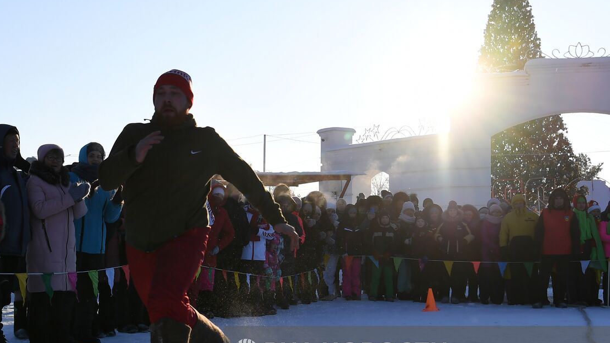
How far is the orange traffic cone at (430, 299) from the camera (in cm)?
1092.2
